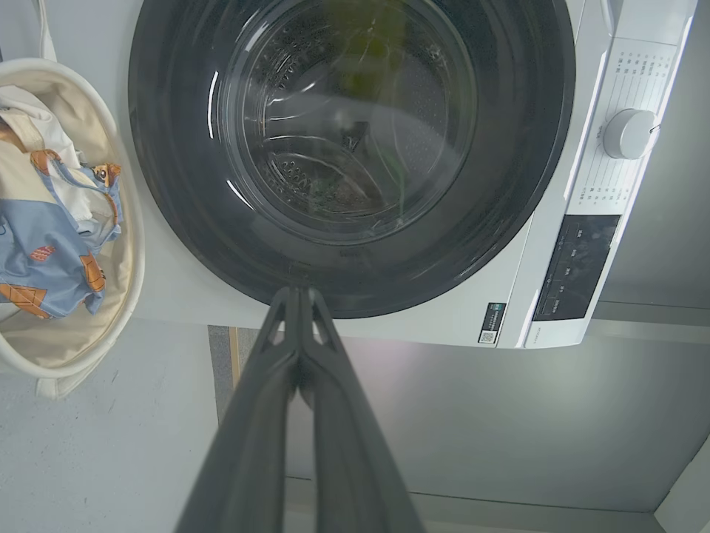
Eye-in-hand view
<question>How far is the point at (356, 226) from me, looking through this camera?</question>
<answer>Roughly 0.49 metres from the viewpoint.</answer>
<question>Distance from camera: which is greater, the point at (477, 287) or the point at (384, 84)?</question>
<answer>The point at (477, 287) is deeper.</answer>
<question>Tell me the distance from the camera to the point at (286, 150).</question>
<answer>I'd estimate 0.47 metres.</answer>
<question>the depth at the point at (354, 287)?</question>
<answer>Somewhere near 0.48 metres.</answer>
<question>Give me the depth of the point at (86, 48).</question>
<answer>I'd say 0.39 metres.</answer>
